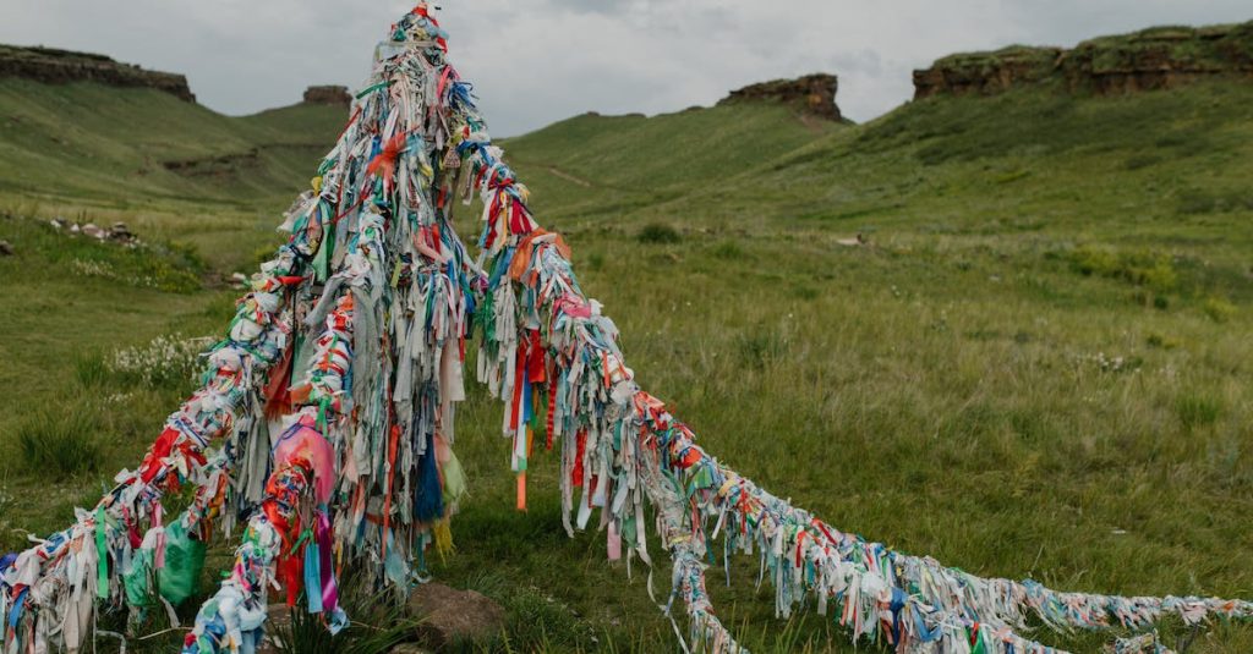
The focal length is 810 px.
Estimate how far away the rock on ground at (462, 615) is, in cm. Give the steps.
Edge pixels: (407, 607), (503, 628)
Actual span ≈ 39.4 cm
Apparent span = √((503 − 407)² + (628 − 607)²) = 98 px
Depth = focal length × actual span ÷ apparent span = 810 × 39.4 ÷ 98 = 325.7 cm
